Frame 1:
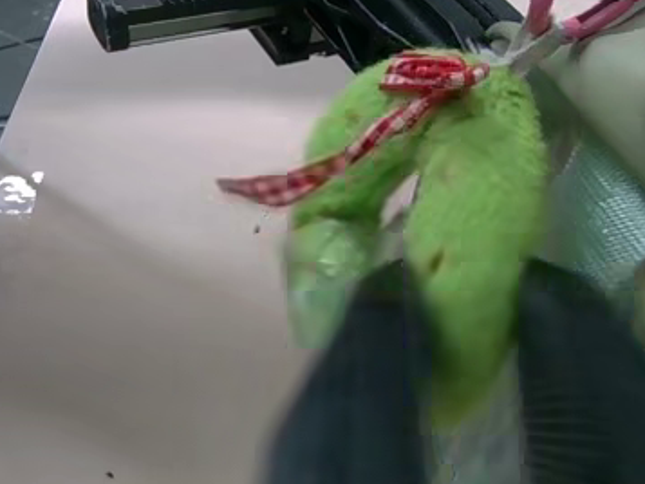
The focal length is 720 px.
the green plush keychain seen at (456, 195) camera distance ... 89 millimetres
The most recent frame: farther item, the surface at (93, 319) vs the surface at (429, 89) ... The surface at (93, 319)
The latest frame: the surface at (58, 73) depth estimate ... 368 millimetres
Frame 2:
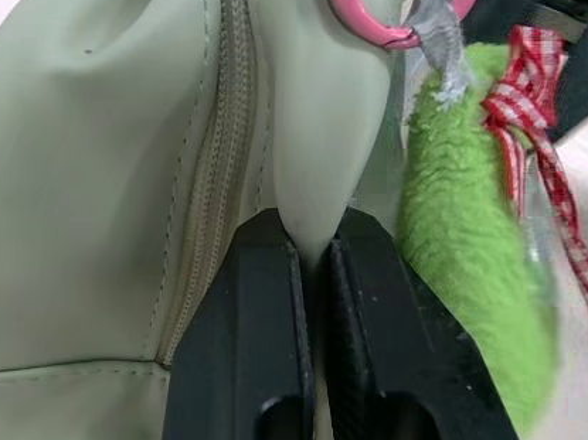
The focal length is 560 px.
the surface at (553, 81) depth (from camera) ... 105 millimetres
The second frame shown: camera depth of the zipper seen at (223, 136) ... 98 millimetres
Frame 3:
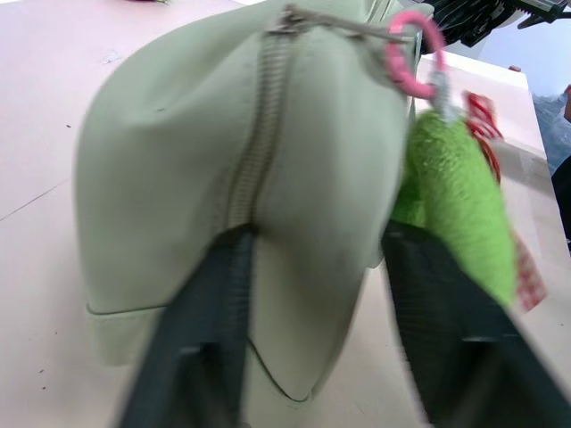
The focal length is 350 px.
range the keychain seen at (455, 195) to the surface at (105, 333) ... 134 millimetres
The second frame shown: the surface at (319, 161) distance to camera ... 82 millimetres
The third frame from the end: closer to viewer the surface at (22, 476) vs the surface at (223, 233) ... The surface at (22, 476)
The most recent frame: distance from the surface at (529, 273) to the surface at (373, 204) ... 256 millimetres
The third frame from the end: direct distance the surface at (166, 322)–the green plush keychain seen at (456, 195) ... 195 millimetres
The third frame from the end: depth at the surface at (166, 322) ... 266 millimetres
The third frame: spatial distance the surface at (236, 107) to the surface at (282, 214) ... 27 millimetres
